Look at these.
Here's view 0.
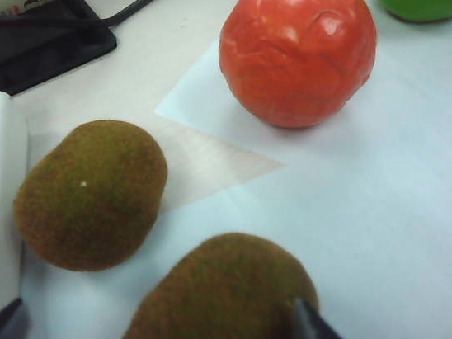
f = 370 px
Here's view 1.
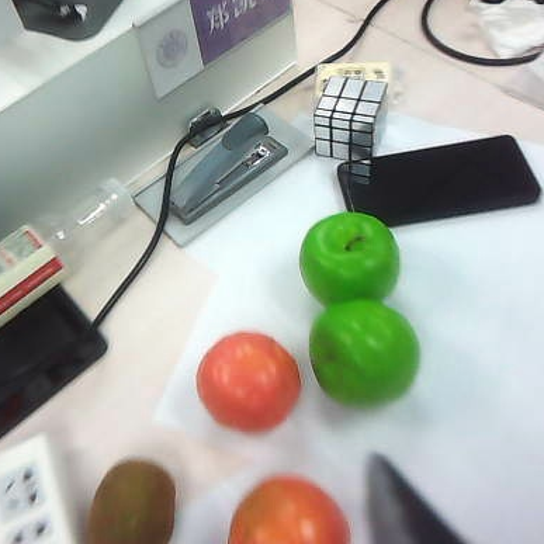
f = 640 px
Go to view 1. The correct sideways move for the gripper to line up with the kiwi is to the left.
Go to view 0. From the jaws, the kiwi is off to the left as seen in the photo.
